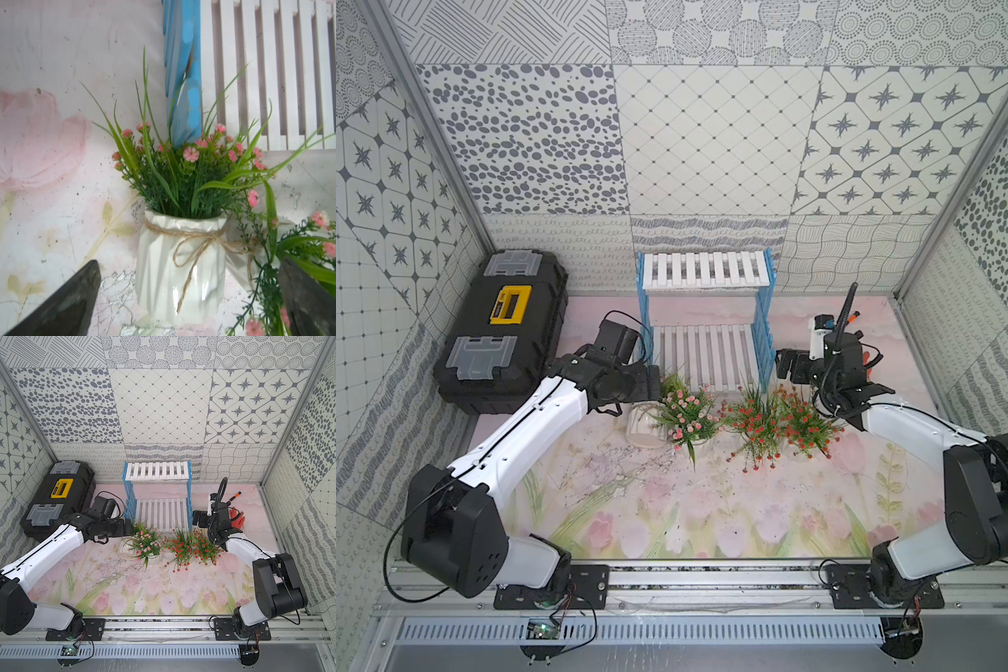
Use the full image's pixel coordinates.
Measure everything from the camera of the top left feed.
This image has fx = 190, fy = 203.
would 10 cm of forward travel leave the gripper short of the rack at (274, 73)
Yes.
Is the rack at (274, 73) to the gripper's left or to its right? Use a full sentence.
With respect to the fingers, the rack at (274, 73) is located on the right.
